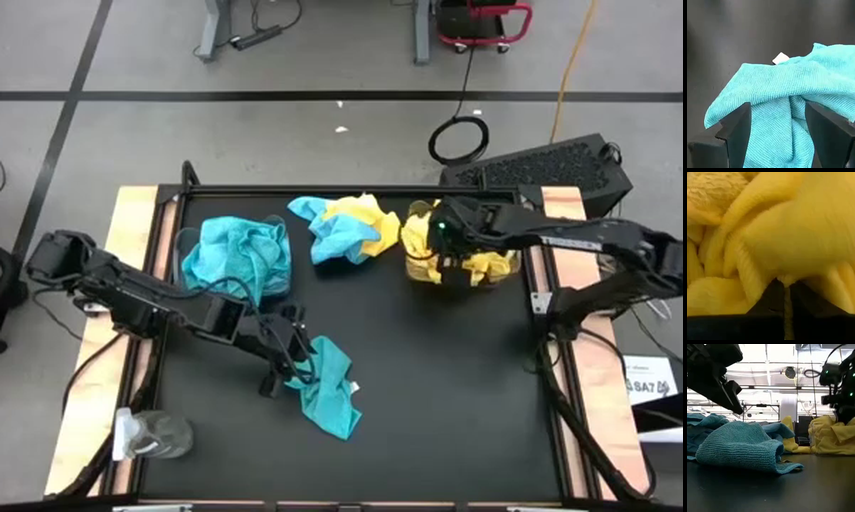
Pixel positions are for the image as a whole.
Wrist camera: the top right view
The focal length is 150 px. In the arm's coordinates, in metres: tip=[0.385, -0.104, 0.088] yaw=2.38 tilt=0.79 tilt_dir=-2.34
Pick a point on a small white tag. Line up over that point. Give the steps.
Small white tag: pixel (780, 59)
Going straight down, the gripper lands at: (774, 124)
Error right in the picture ≈ 0.012 m
Error up in the picture ≈ 0.100 m
Picture right, in the arm's axes = (cos(yaw), sin(yaw)) = (cos(2.38), sin(2.38)) = (-0.724, 0.690)
Picture up, in the arm's axes = (-sin(yaw), cos(yaw)) = (-0.690, -0.724)
Move = error right × picture right + error up × picture up = 0.012 × (-0.724, 0.690) + 0.100 × (-0.690, -0.724) = (-0.078, -0.064) m
Target = tip + move = (0.385, -0.104) + (-0.078, -0.064) = (0.307, -0.168) m
Length of the move = √((-0.078)² + (-0.064)²) = 0.101 m
Lined up already (within 0.02 m)? 0.101 ≥ 0.02, so no
